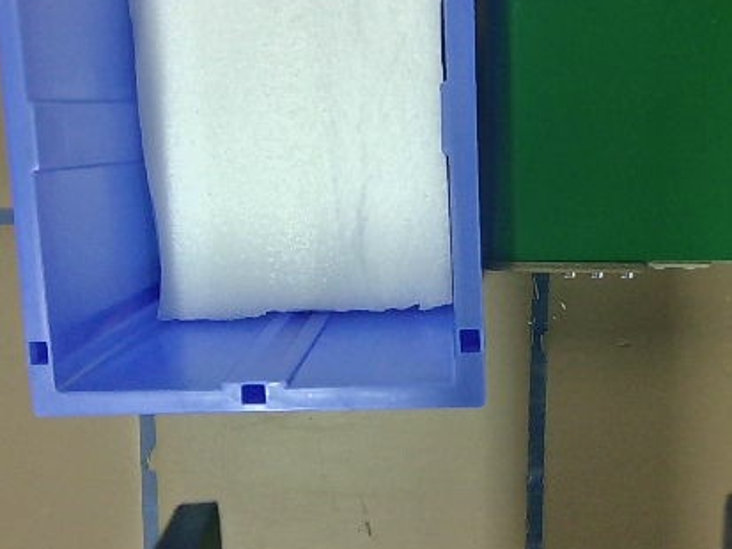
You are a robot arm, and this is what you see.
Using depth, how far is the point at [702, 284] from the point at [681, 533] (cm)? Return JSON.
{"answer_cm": 15}
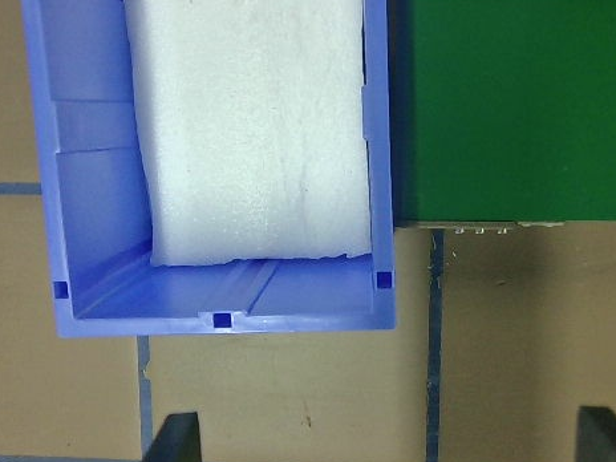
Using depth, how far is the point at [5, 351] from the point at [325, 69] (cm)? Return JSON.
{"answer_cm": 36}
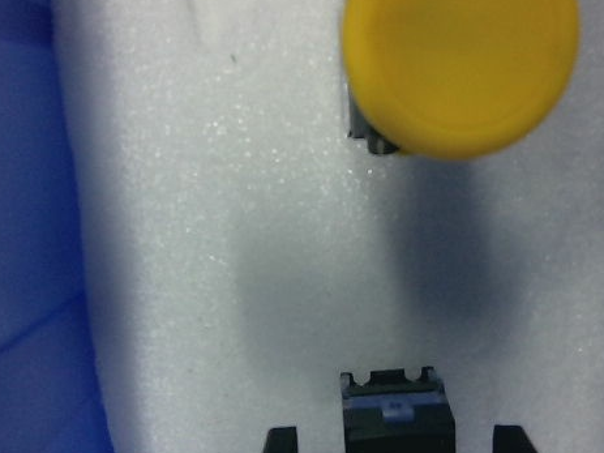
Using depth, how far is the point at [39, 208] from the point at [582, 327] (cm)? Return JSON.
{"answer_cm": 16}
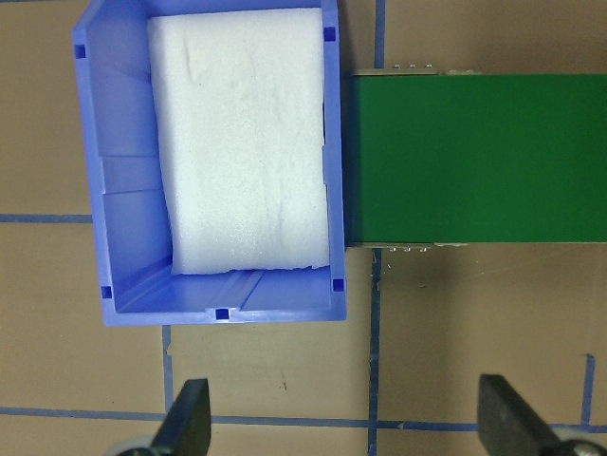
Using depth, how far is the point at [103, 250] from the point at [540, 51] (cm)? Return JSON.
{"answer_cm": 45}
